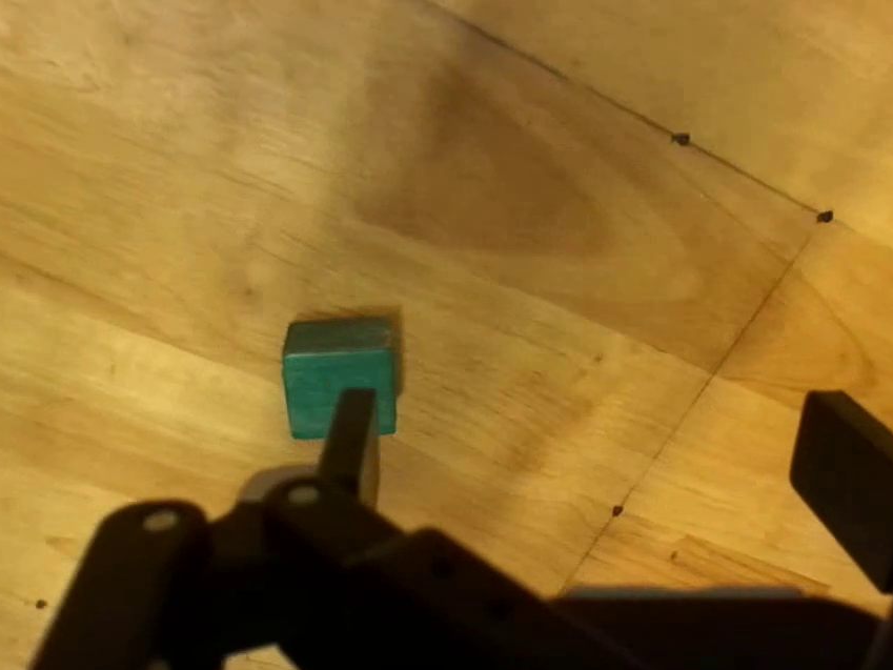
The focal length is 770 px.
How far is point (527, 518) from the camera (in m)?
0.339
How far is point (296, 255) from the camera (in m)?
0.281
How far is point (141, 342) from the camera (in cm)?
29.1
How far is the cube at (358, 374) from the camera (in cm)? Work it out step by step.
True size ~ 4.2 cm
Endpoints: (283, 379), (401, 372)
Size in the image = sqrt((401 - 283)**2 + (379 - 372)**2) = 118 px
Depth = focal length * true size / size in the image = 770 * 4.2 / 118 = 27.4 cm
